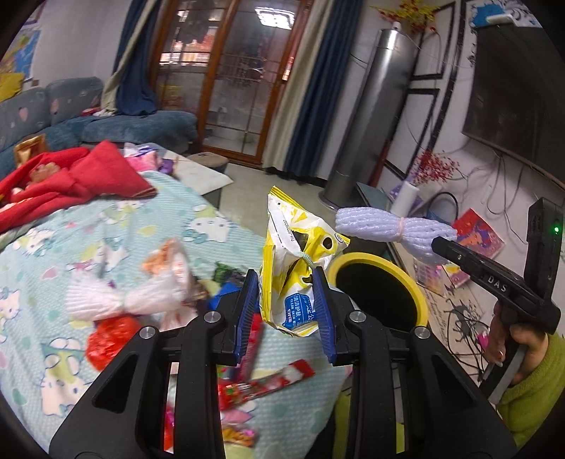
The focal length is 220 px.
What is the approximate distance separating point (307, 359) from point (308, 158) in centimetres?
201.3

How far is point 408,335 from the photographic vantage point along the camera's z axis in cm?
6.4

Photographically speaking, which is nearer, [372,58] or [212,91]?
[372,58]

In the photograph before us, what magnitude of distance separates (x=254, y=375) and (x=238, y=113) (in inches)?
97.02

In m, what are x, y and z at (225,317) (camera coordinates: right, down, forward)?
(-0.022, 0.036, 0.077)

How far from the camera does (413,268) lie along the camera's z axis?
0.688 meters

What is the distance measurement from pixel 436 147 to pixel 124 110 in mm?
2720

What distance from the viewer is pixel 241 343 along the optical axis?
0.217ft

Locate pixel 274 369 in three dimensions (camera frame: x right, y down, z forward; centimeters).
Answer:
(-0.9, 16.2, 20.5)

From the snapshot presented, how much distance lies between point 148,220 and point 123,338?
0.262 metres

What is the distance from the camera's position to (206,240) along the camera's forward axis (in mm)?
357

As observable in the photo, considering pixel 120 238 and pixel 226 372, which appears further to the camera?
pixel 120 238

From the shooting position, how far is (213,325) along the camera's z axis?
6.9 centimetres

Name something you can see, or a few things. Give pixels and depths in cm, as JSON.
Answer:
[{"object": "pale blue cartoon-cat bedsheet", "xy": [117, 226], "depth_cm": 31.2}, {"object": "red sweet wrapper", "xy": [268, 381], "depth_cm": 17.5}, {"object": "blue label", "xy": [299, 310], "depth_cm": 11.2}]

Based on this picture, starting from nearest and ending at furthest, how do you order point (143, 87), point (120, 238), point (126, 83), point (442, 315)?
point (120, 238) → point (442, 315) → point (126, 83) → point (143, 87)

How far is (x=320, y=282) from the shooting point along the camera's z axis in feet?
0.334

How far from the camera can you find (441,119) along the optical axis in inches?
40.29

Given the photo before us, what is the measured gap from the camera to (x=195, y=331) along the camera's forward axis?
0.064 metres
